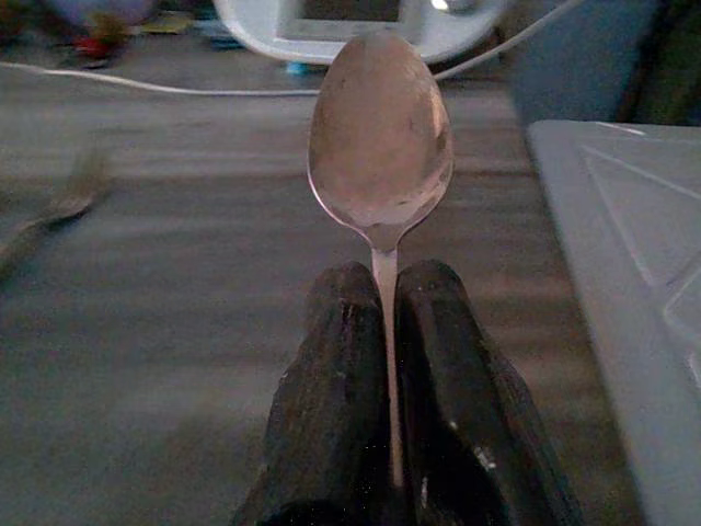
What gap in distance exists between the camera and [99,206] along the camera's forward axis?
10.71 inches

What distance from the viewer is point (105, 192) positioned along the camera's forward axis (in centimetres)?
28.5

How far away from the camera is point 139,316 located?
7.94 inches

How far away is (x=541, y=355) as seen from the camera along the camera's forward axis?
0.557 feet

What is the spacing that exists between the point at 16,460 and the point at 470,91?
0.364 metres

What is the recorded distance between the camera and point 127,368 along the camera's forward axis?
7.08 inches

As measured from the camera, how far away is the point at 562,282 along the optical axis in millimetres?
193

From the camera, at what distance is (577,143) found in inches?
11.05

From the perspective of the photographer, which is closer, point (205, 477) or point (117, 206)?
point (205, 477)

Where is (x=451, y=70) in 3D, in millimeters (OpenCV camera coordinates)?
(90, -167, 396)

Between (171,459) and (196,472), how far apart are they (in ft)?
0.036

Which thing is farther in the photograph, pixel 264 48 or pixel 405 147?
pixel 264 48

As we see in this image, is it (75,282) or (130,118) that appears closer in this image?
(75,282)

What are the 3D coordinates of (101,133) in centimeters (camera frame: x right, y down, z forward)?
(-20.2, -10.1, 35.7)

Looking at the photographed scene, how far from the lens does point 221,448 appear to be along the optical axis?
0.151 metres

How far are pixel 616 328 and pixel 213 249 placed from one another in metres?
0.188

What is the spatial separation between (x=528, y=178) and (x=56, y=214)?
0.285 metres

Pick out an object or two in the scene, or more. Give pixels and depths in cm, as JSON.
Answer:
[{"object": "metal spoon", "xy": [380, 143], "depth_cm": 12.6}]
